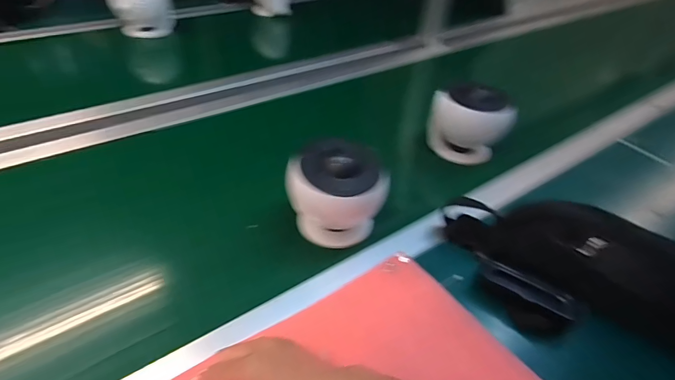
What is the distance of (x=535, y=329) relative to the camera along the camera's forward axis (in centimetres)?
41.7

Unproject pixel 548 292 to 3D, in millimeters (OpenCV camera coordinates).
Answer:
(244, 118, 445)

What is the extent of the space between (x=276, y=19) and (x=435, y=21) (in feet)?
1.705

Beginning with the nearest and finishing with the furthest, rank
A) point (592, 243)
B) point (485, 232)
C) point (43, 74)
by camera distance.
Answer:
point (592, 243) < point (485, 232) < point (43, 74)

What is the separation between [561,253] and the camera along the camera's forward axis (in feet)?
1.479

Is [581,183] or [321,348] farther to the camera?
[581,183]

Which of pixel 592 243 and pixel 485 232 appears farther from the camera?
pixel 485 232

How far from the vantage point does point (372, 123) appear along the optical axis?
50.85 inches

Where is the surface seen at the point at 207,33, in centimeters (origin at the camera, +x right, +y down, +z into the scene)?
(-47.8, -57.7, 142.1)

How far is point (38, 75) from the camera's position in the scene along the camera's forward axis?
131.9cm

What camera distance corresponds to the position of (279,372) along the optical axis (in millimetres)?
311

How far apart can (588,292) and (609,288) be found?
21 millimetres

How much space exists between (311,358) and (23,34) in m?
1.081

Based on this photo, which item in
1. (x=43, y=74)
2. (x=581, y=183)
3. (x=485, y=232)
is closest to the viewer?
(x=485, y=232)

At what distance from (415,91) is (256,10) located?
525 millimetres

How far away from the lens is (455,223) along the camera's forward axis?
52.4cm

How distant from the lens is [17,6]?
0.993 m

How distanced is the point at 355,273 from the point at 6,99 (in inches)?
55.08

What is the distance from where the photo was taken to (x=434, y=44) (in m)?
1.033

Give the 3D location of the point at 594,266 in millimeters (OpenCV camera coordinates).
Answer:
(286, 85, 428)

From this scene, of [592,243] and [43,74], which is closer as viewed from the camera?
[592,243]

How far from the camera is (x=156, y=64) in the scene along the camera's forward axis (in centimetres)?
107.1

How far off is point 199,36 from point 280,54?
0.392m
